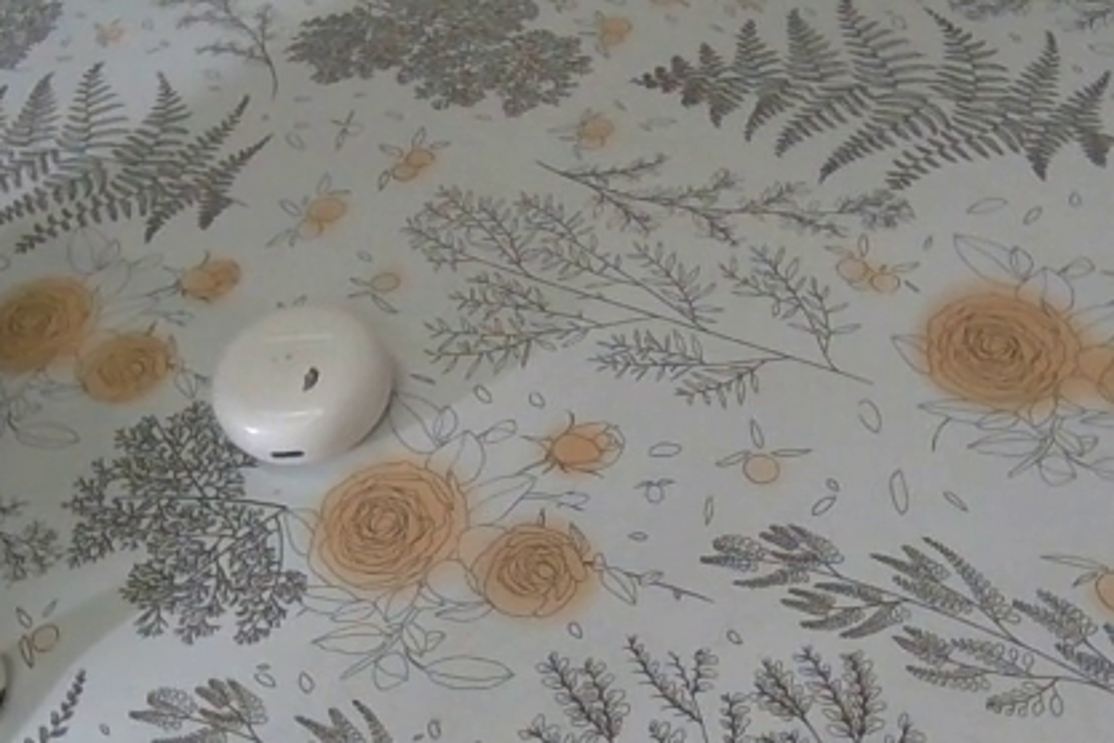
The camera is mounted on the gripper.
**Question:** What's the depth to the white oval earbud at (305, 375) in cm? No need to be exact.
**Answer:** 28

**Question:** How much is the width of the white oval earbud at (305, 375) in cm? No need to be exact.
**Answer:** 5

